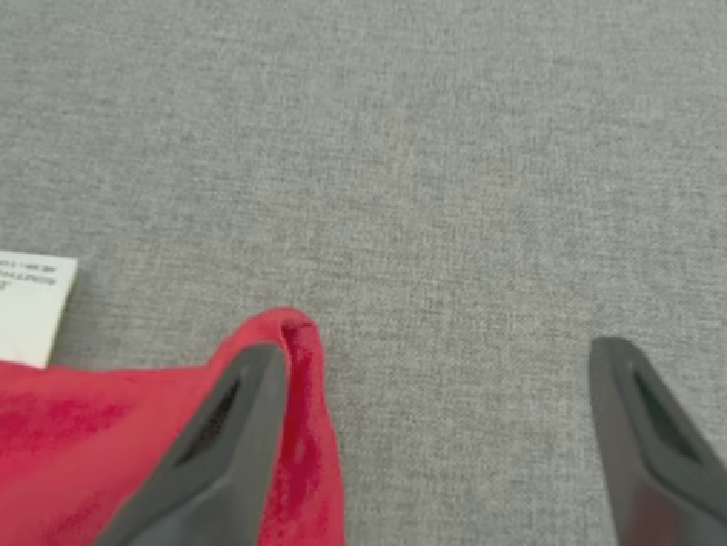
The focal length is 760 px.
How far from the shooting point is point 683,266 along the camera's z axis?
183mm

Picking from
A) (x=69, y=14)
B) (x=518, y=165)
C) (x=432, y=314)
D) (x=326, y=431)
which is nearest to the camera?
(x=326, y=431)

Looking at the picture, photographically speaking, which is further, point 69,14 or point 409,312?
point 69,14

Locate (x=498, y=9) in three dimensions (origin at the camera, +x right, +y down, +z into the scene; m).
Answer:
(0.043, -0.082, 0.238)

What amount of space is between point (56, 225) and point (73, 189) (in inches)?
0.43

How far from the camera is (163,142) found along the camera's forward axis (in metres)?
0.20

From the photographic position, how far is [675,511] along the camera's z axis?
0.08 m

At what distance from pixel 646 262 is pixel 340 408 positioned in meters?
0.08

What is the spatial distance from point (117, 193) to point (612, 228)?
12.3 cm

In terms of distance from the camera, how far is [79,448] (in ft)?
0.49

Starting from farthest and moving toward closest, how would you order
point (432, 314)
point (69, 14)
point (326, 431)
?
point (69, 14)
point (432, 314)
point (326, 431)

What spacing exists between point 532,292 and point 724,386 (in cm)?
4.8

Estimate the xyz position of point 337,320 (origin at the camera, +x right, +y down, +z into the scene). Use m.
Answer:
(-0.006, 0.011, 0.171)

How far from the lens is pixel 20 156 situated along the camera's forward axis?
19.3cm

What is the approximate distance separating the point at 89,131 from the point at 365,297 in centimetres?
8.5

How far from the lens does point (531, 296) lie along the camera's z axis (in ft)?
0.58

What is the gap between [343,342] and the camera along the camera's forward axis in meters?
0.17

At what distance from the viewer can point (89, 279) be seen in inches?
6.86

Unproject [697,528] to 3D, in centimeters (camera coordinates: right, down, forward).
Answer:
(3.4, 2.6, 7.4)

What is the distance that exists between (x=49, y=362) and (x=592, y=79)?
163 mm

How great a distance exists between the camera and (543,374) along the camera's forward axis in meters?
0.17

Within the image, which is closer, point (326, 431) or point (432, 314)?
point (326, 431)

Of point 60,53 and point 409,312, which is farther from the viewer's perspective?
point 60,53
